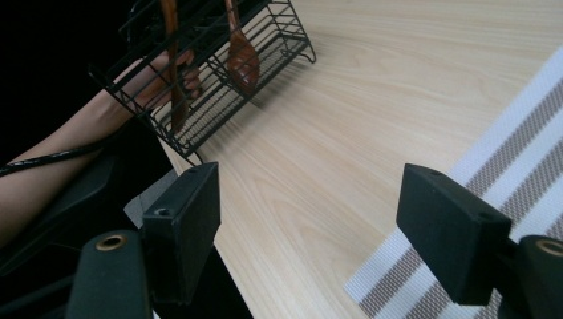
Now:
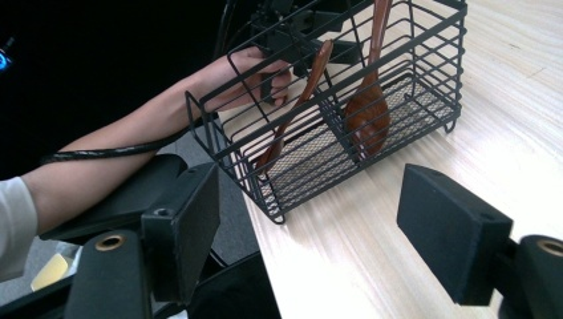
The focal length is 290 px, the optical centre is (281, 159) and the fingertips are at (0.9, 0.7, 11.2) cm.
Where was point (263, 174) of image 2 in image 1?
[177, 133]
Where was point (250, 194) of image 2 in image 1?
[167, 142]
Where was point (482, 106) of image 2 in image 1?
[332, 40]
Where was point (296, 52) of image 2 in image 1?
[186, 37]
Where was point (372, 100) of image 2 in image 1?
[240, 45]
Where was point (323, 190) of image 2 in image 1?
[221, 124]
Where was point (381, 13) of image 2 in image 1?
out of view
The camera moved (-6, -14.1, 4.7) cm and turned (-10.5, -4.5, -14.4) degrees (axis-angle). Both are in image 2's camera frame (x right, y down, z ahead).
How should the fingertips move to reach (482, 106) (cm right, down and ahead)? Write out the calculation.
In image 1: (332, 40)
Lens distortion: small
Without the rotation = (332, 40) rotated by (10.5, 4.5, 14.4) degrees = (401, -9)
Shift in y = -9 − 106 = -115 px
Pixels from centre = -9 − 159 = -168 px
Depth = (focal length × move down − pixels from centre × move ahead) / shift = (290 × (-14.1) − (-168) × 4.7) / (-115) = (-4089 − (-789.6)) / (-115) = -3299.4 / (-115) = 28.7 cm
Right of the camera ≈ 20.2 cm
Down from the camera ≈ -5.2 cm
From the fingertips = (right, down, depth) − fingertips = (20.2, -5.2, 28.7) − (0.9, 0.7, 11.2) = (19.3, -5.9, 17.5) cm
Between the fingers? no
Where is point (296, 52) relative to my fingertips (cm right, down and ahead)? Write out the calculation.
In image 1: (186, 37)
Lens distortion: small
Without the rotation = (186, 37) rotated by (10.5, 4.5, 14.4) degrees = (245, -48)
Shift in y = -48 − 52 = -100 px
Pixels from centre = -48 − 159 = -207 px
Depth = (focal length × move down − pixels from centre × move ahead) / shift = (290 × (-14.1) − (-207) × 4.7) / (-100) = (-4089 − (-972.9)) / (-100) = -3116.1 / (-100) = 31.2 cm
Right of the camera = (x − centre x) × depth / focal length = (296 − 281) × 31.2 / 290 = 1.6 cm
Down from the camera = (y − centre y) × depth / focal length = (52 − 159) × 31.2 / 290 = -11.5 cm
From the fingertips = (right, down, depth) − fingertips = (1.6, -11.5, 31.2) − (0.9, 0.7, 11.2) = (0.7, -12.2, 20.0) cm
Between the fingers? no
